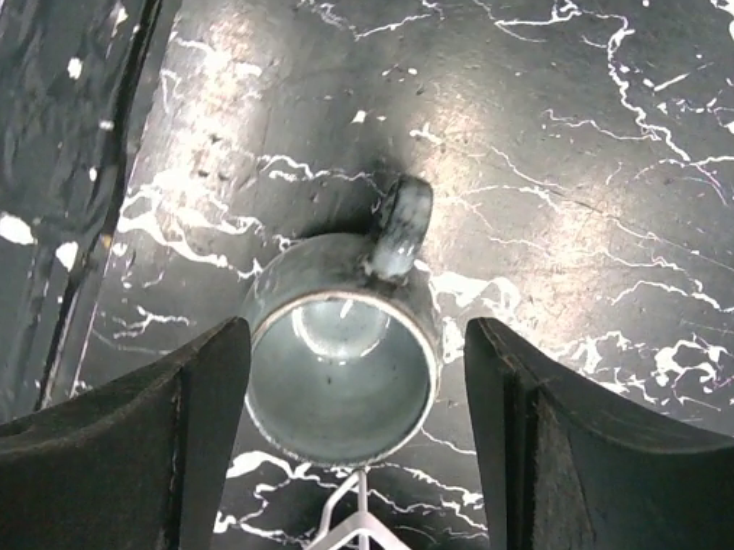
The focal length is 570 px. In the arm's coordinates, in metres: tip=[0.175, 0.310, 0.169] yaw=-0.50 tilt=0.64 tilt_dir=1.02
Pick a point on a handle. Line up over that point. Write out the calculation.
Handle: at (406, 213)
Going straight down, the gripper lands at: (353, 244)
Error right in the picture ≈ 0.020 m
Error up in the picture ≈ 0.017 m
Picture right, in the arm's axes = (cos(yaw), sin(yaw)) = (cos(-0.50), sin(-0.50)) = (0.878, -0.479)
Picture up, in the arm's axes = (-sin(yaw), cos(yaw)) = (0.479, 0.878)
Move = error right · picture right + error up · picture up = 0.020 · (0.878, -0.479) + 0.017 · (0.479, 0.878) = (0.026, 0.005) m
Goal = tip + move = (0.175, 0.310) + (0.026, 0.005) = (0.201, 0.315) m
Length of the move = √(0.026² + 0.005²) = 0.026 m
Lined up before moving (within 0.02 m)? 0.026 ≥ 0.02, so no
